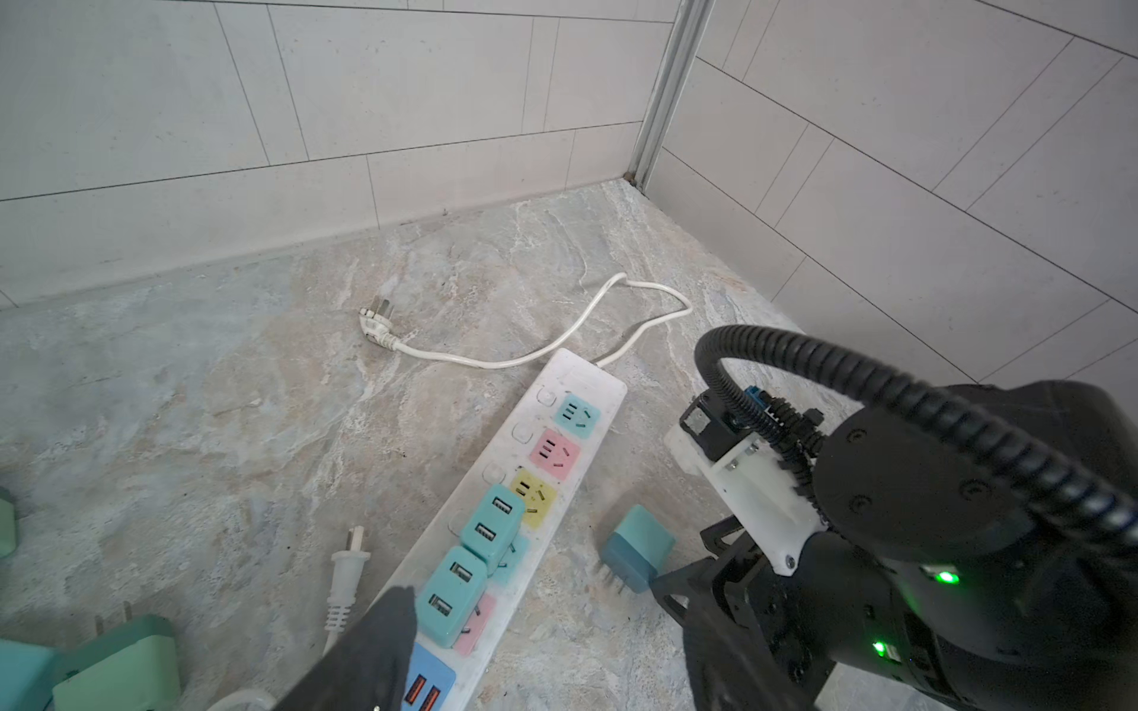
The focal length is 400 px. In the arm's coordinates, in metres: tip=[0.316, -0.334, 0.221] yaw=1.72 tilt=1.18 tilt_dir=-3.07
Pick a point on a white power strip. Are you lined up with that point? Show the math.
White power strip: at (571, 376)
Going straight down, the gripper lands at: (492, 682)
Gap right in the picture ≈ 0.048 m
Gap up in the picture ≈ 0.213 m
Picture right, in the arm's axes = (cos(yaw), sin(yaw)) = (cos(1.72), sin(1.72)) = (-0.149, 0.989)
Picture up, in the arm's axes = (-sin(yaw), cos(yaw)) = (-0.989, -0.149)
Move = gap right · picture right + gap up · picture up = 0.048 · (-0.149, 0.989) + 0.213 · (-0.989, -0.149) = (-0.218, 0.016) m
New position = tip + move = (0.316, -0.334) + (-0.218, 0.016) = (0.098, -0.318) m
Distance to move = √((-0.218)² + 0.016²) = 0.219 m
Lined up (within 0.02 m)? 0.219 ≥ 0.02, so no
